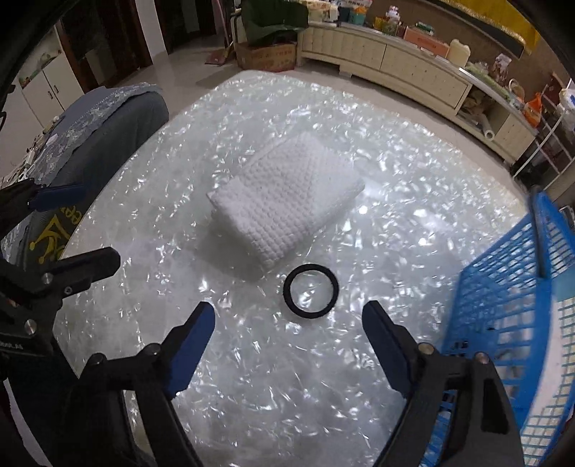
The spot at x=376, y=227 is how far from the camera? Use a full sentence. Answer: The estimated depth of the spot at x=376, y=227 from the camera is 8.3 inches.
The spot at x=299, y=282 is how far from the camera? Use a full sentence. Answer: The estimated depth of the spot at x=299, y=282 from the camera is 7.5 inches.
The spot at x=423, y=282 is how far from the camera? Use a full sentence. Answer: The estimated depth of the spot at x=423, y=282 from the camera is 7.5 inches.
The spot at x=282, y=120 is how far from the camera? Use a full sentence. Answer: The estimated depth of the spot at x=282, y=120 from the camera is 10.8 inches.
